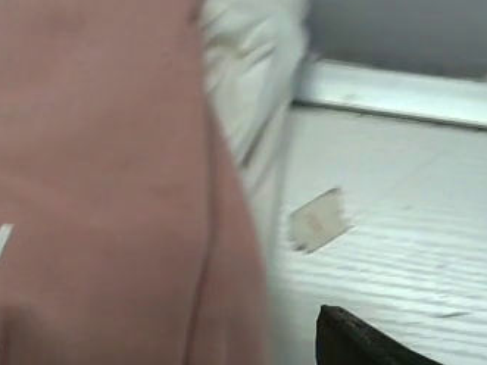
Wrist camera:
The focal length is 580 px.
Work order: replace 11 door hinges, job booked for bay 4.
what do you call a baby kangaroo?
A joey
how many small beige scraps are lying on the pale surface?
There is one beige scrap.
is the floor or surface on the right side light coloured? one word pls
Yes
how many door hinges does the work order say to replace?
It says to replace 11 door hinges.
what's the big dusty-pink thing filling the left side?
It looks like a piece of cloth.
how wide would u say the small pale scrap at (x=317, y=218) is
The real width of the small pale scrap at (x=317, y=218) is roughly 2.9 centimetres.
